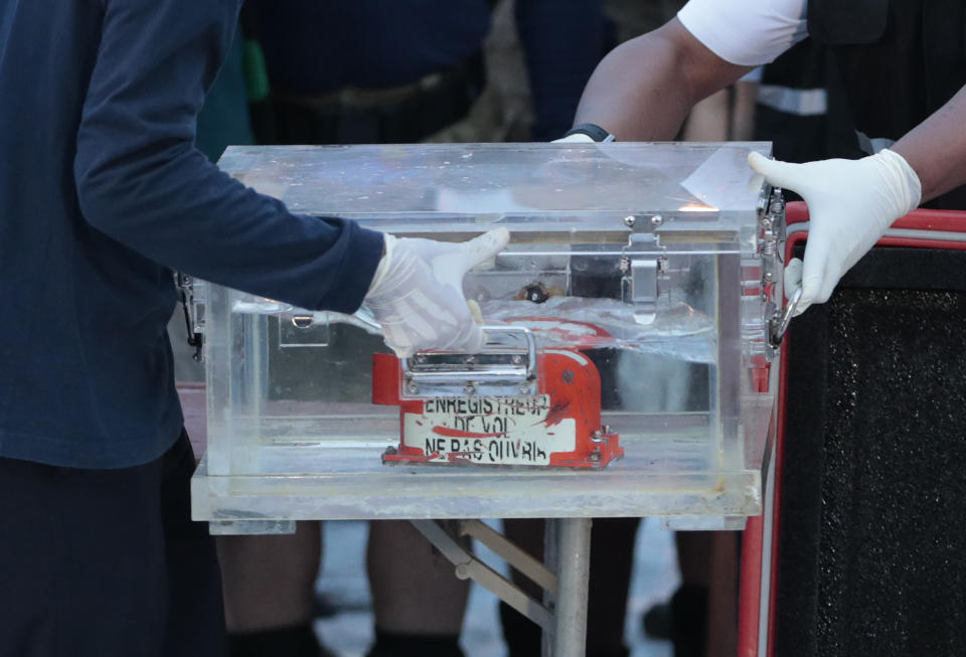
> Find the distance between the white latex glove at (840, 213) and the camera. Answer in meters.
about 2.14 m
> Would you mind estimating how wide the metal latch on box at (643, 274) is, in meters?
about 0.04 m
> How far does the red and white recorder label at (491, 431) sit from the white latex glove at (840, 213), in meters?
about 0.43 m
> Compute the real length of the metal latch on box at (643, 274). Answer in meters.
about 0.09 m
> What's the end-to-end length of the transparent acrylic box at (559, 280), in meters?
about 0.57 m
